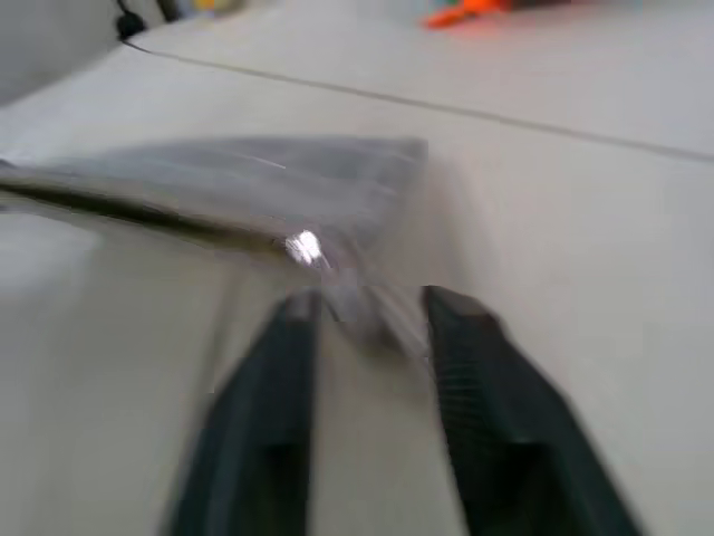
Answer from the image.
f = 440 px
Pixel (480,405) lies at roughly 0.07 m from the camera.
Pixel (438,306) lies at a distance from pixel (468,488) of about 0.03 m.
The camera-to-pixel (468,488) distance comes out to 0.07 m.
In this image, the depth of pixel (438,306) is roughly 0.09 m.
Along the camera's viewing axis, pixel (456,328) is 0.08 m out.
